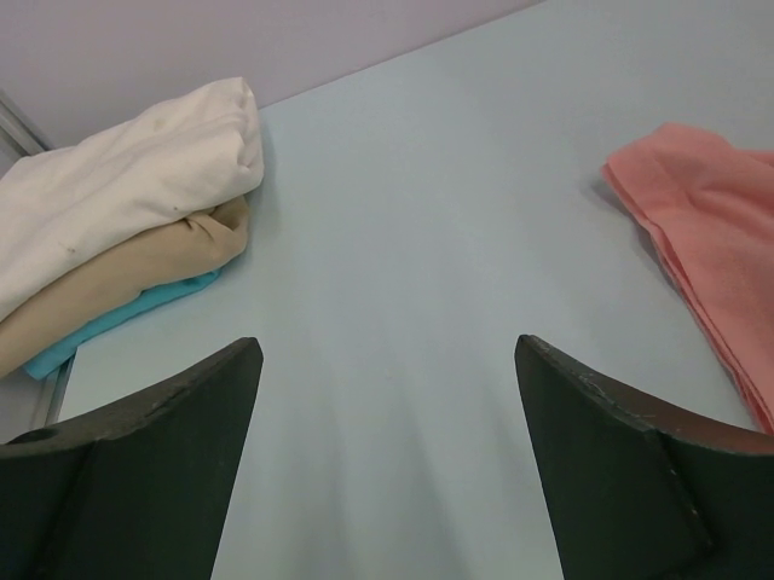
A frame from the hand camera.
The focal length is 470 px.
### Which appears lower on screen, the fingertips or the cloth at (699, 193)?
The fingertips

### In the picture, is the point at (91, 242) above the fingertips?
Yes

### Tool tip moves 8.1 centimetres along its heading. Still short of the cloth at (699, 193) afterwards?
Yes

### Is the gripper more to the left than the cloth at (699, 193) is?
Yes

